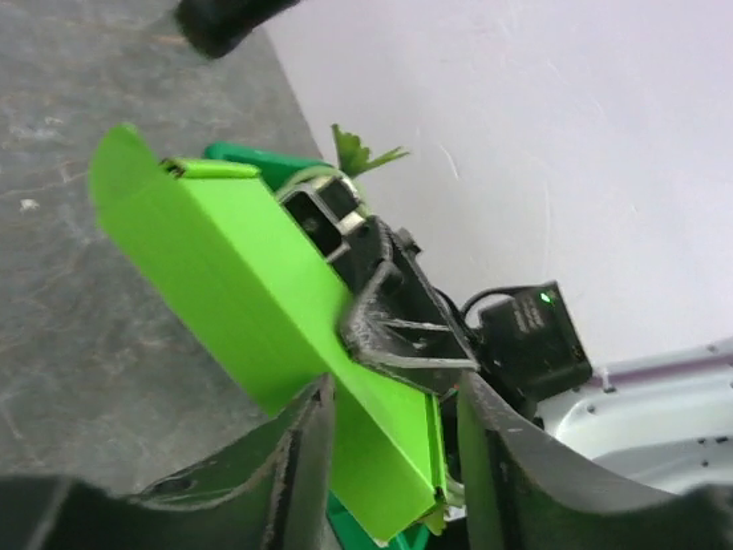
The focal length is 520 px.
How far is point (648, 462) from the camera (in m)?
0.41
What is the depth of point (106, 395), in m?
0.30
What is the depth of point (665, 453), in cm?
41.0
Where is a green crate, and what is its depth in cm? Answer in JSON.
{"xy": [199, 225], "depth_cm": 13.6}
